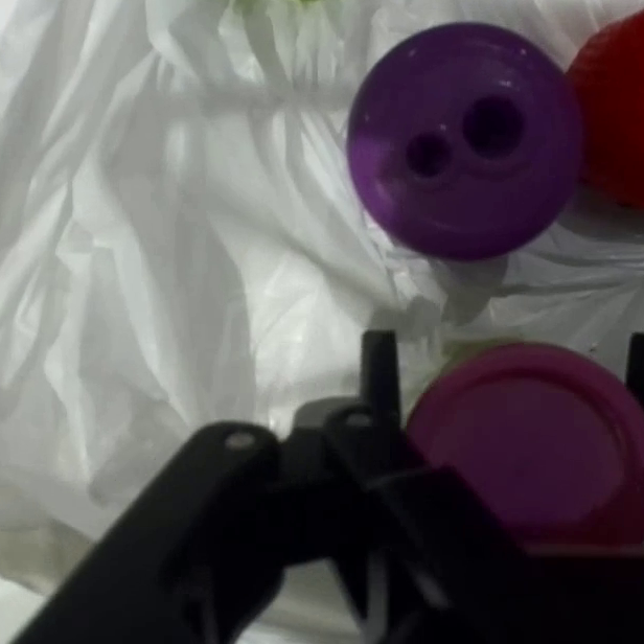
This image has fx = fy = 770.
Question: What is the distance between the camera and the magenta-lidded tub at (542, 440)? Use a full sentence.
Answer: In camera coordinates, the magenta-lidded tub at (542, 440) has a depth of 14.3cm.

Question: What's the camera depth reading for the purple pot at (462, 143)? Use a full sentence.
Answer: The depth of the purple pot at (462, 143) is 14.1cm.

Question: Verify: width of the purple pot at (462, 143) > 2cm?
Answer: yes

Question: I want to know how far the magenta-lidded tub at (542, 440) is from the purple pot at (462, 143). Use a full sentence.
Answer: The distance of the magenta-lidded tub at (542, 440) from the purple pot at (462, 143) is about 5.7cm.

